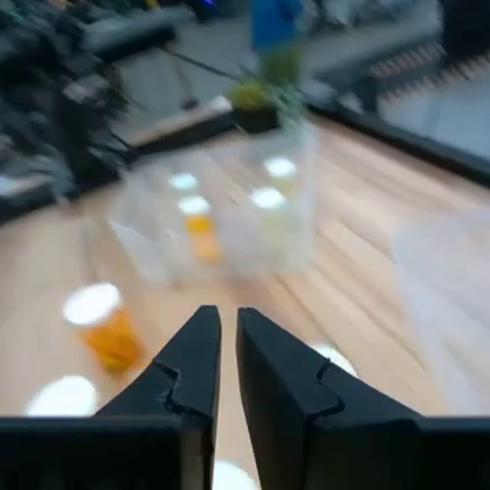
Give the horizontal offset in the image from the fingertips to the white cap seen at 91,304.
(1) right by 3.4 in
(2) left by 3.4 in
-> (2)
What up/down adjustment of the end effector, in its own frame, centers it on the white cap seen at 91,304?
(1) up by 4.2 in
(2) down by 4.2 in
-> (2)
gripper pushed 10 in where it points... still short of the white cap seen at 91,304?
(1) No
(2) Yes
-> (1)
